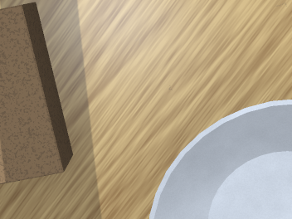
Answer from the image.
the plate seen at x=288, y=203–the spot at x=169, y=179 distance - 0.08 metres
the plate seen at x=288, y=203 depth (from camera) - 0.36 metres
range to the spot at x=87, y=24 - 0.34 metres
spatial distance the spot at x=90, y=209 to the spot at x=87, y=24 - 0.12 metres
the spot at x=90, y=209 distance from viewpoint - 0.37 metres
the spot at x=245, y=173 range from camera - 0.36 metres
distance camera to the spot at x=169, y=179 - 0.34 metres
